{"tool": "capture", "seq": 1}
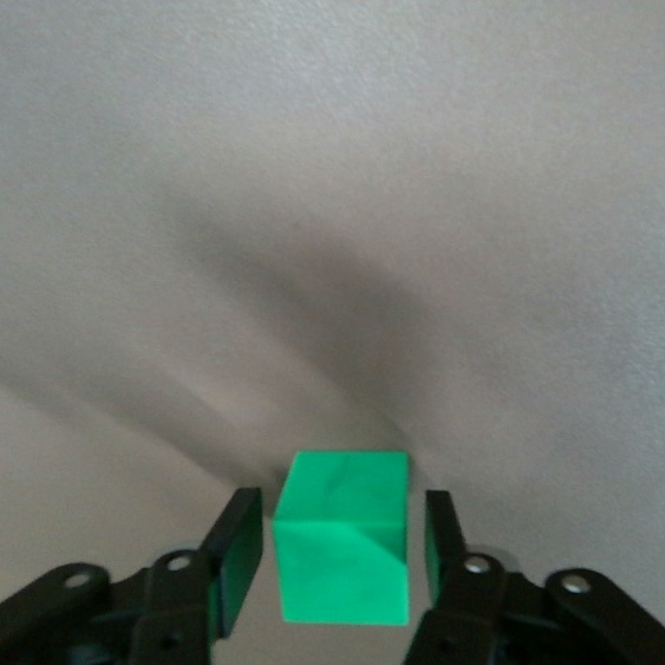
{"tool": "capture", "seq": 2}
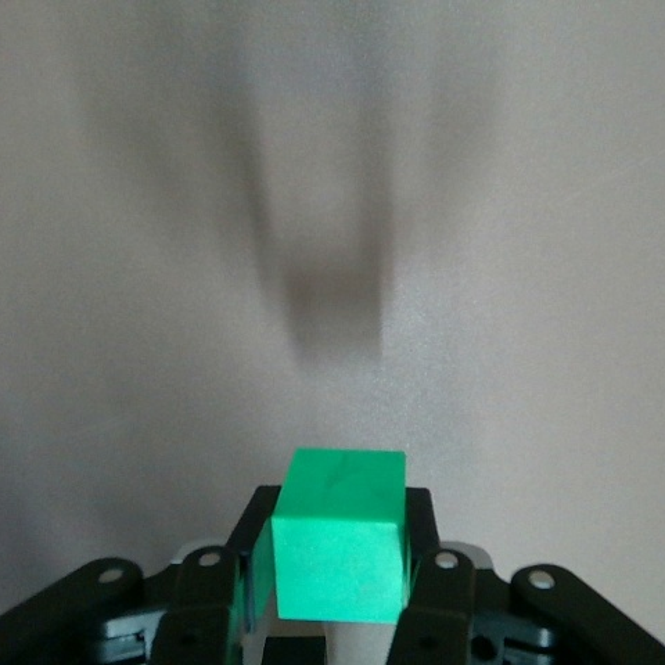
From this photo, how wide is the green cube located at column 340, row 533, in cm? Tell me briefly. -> 3.3 centimeters, roughly.
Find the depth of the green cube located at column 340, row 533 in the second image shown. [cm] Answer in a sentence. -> That's 13.4 centimeters.
